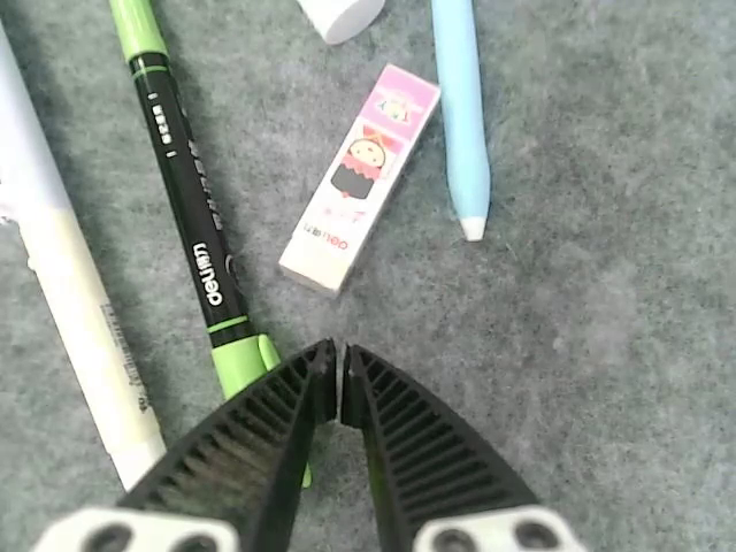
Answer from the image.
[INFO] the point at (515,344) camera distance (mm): 143
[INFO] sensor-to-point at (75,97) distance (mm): 135
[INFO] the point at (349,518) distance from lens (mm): 132
